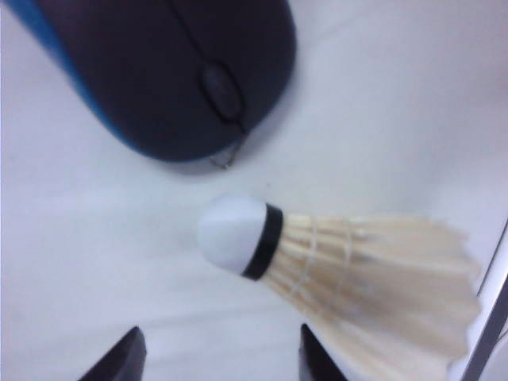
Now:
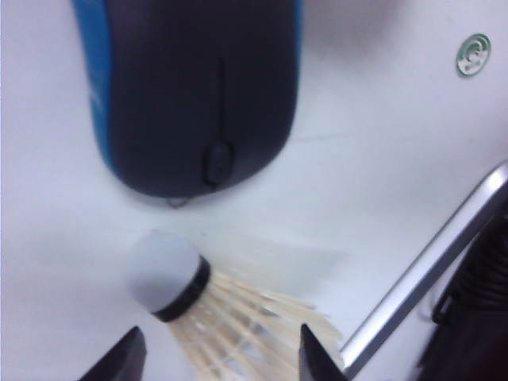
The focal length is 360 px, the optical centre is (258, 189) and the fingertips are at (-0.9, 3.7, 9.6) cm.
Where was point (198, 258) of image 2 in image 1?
[265, 207]
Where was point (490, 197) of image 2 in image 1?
out of view
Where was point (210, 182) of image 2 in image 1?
[229, 119]
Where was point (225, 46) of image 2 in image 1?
out of view
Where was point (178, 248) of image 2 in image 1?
[239, 205]
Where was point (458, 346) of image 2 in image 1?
out of view
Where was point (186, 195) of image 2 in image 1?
[221, 148]
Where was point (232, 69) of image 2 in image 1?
out of view
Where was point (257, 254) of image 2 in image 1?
[334, 186]
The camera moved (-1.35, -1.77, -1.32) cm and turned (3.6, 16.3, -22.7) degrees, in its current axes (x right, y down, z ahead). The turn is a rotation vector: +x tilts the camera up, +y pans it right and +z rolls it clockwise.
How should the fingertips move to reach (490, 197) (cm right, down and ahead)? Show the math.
Match in image 1: out of view, so can't triangulate
Depth by eye ~ 20.6 cm
Right of the camera ~ 13.1 cm
Down from the camera ~ 0.5 cm
From the fingertips = (right, down, depth) - fingertips = (13.1, 0.5, 20.6) - (-0.9, 3.7, 9.6) = (14.0, -3.2, 11.0) cm
Between the fingers? no
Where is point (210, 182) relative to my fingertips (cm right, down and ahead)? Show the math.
Match in image 1: (229, 119)
Lens distortion: small
Corrected for the turn = (229, 119) rotated by (-3.6, -16.3, 22.7) degrees = (151, 112)
Shift in y = 112 - 182 = -70 px
Pixels from centre = 112 - 189 = -77 px
Depth = (focal length * move down - pixels from centre * move ahead) / shift = (360 * (-1.77) - (-77) * (-1.32)) / (-70) = (-637.2 - 101.64) / (-70) = -738.84 / (-70) = 10.6 cm
Right of the camera = (x - centre x) * depth / focal length = (210 - 258) * 10.6 / 360 = -1.4 cm
Down from the camera = (y - centre y) * depth / focal length = (182 - 189) * 10.6 / 360 = -0.2 cm
From the fingertips = (right, down, depth) - fingertips = (-1.4, -0.2, 10.6) - (-0.9, 3.7, 9.6) = (-0.5, -3.9, 1.0) cm
Between the fingers? no
